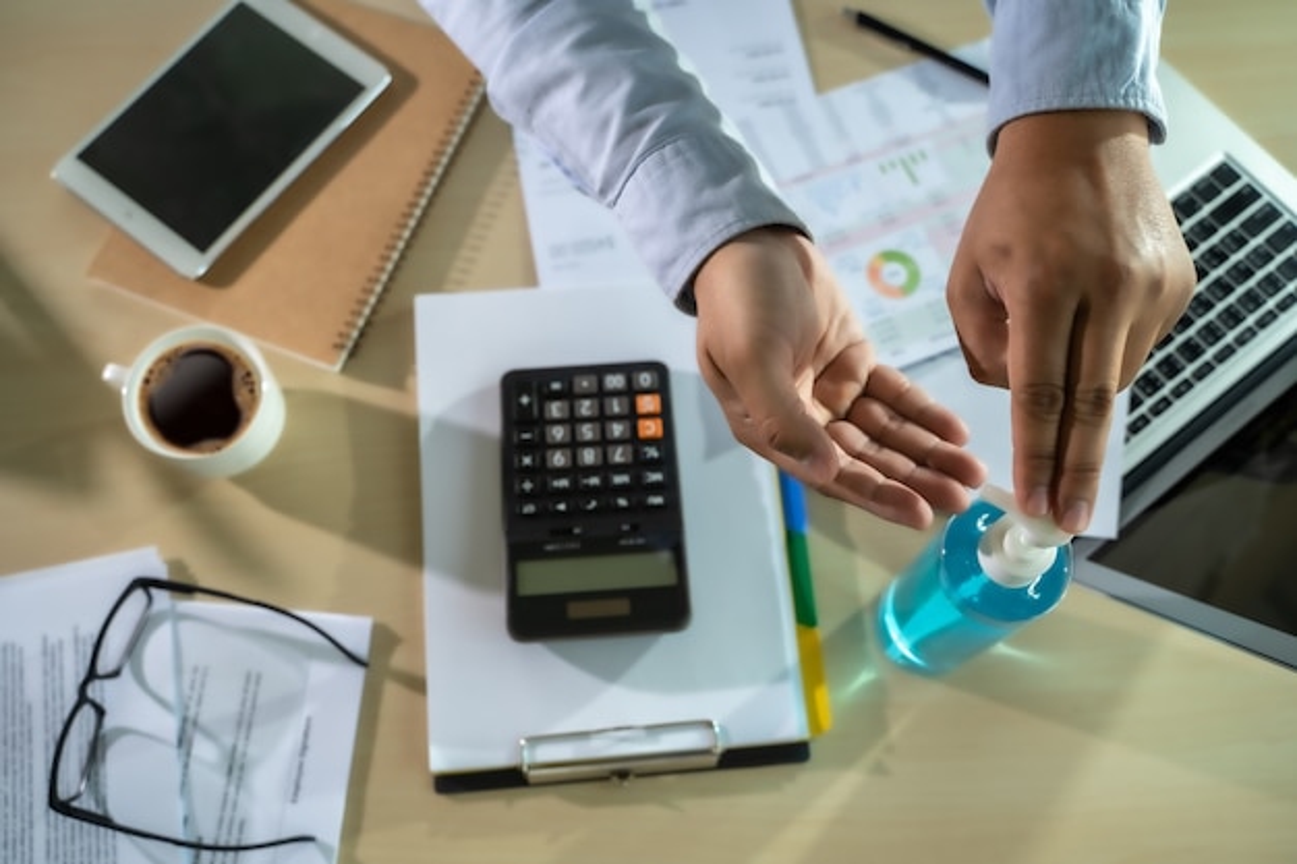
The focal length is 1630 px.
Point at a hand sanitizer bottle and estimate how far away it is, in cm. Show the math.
Location: (974, 585)
Endpoints: (885, 653), (1053, 523)
Size in the image = √((1053 − 885)² + (653 − 523)²) = 212 px
Physical size ≈ 11.2 cm
Distance from the camera = focal length × physical size ÷ size in the image = 1630 × 11.2 ÷ 212 = 86.1 cm
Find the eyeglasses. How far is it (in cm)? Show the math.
Location: (92, 713)
Endpoints: (83, 821), (191, 585)
Size in the image = √((191 − 83)² + (821 − 585)²) = 260 px
Physical size ≈ 14.2 cm
Distance from the camera = focal length × physical size ÷ size in the image = 1630 × 14.2 ÷ 260 = 89.0 cm
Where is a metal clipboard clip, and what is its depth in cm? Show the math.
Location: (620, 753)
Endpoints: (521, 761), (719, 742)
Size in the image = √((719 − 521)² + (761 − 742)²) = 199 px
Physical size ≈ 10.9 cm
Distance from the camera = focal length × physical size ÷ size in the image = 1630 × 10.9 ÷ 199 = 89.3 cm
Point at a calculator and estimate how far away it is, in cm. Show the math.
Location: (591, 502)
Endpoints: (585, 365), (599, 635)
Size in the image = √((599 − 585)² + (635 − 365)²) = 270 px
Physical size ≈ 15.1 cm
Distance from the camera = focal length × physical size ÷ size in the image = 1630 × 15.1 ÷ 270 = 91.2 cm
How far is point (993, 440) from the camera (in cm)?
95.9
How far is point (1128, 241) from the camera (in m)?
0.812
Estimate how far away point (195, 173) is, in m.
0.974
